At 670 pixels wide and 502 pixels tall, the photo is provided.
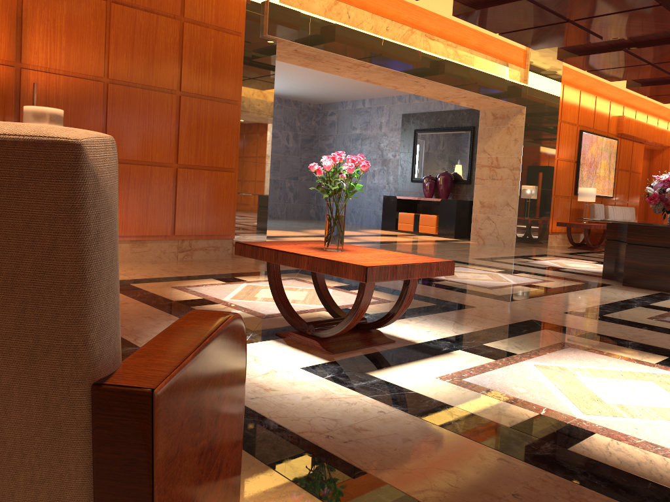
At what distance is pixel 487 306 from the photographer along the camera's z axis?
486 cm

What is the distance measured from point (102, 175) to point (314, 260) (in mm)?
2255

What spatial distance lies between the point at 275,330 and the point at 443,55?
23.5ft

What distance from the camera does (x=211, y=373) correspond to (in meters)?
1.16

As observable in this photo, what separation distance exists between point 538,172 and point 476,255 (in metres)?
3.39

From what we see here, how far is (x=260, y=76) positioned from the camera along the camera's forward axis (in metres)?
7.13

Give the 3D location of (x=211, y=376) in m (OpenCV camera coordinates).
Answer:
(-0.25, 0.30, 1.16)

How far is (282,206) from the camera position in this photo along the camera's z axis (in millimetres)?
16904

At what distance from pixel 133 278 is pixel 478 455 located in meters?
3.95

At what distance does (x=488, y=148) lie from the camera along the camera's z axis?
1182cm

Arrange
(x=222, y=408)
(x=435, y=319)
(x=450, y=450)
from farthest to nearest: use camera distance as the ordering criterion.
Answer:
(x=435, y=319)
(x=450, y=450)
(x=222, y=408)

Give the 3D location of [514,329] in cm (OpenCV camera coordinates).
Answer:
(125, 71, 405)

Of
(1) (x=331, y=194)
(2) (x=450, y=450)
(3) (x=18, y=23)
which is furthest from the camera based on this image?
(3) (x=18, y=23)

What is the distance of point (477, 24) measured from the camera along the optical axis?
792cm

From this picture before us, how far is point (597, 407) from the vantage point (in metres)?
2.58

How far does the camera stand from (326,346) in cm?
324

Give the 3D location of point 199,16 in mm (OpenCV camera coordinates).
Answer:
(-1514, -2357, 6466)

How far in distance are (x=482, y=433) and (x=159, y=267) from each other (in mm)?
4502

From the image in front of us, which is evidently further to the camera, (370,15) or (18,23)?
(370,15)

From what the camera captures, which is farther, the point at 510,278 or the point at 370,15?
the point at 370,15

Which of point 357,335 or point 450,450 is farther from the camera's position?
point 357,335

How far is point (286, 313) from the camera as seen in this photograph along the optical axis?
3.52m

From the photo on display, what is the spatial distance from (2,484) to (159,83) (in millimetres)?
5786
